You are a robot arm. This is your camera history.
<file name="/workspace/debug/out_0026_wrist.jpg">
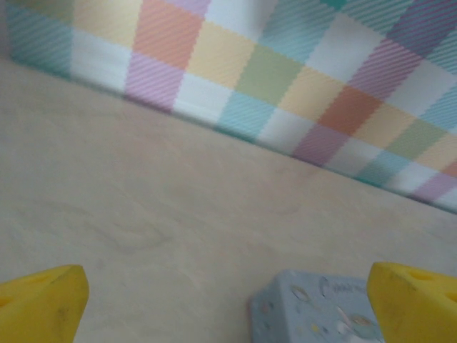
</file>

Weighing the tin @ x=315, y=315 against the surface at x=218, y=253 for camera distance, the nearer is the tin @ x=315, y=315.
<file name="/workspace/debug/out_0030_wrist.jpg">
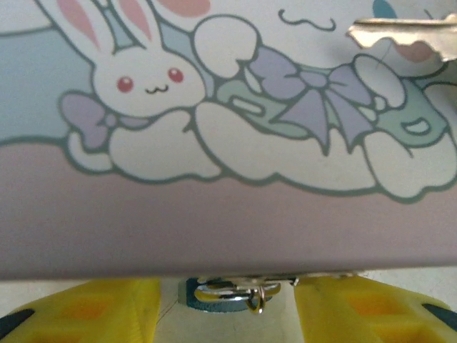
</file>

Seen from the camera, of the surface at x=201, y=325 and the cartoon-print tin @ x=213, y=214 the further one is the surface at x=201, y=325.
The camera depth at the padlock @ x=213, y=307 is 3.6 inches.
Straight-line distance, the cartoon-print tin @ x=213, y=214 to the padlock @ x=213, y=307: 2.1 inches.
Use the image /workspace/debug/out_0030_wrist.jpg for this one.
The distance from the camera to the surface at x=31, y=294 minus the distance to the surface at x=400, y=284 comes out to -1.2 inches.
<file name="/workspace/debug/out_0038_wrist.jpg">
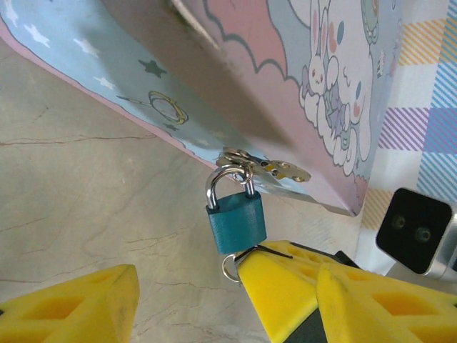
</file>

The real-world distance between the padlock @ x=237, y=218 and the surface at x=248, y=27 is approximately 3.1 inches.
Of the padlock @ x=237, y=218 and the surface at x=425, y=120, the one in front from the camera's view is the padlock @ x=237, y=218.
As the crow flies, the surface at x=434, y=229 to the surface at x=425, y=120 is 20.3 inches.
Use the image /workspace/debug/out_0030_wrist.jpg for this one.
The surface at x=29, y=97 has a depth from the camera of 2.2 inches.
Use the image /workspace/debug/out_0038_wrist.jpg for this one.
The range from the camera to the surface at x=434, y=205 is 5.9 inches.
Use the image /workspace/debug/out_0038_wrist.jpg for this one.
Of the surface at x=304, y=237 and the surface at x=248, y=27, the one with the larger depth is the surface at x=304, y=237.
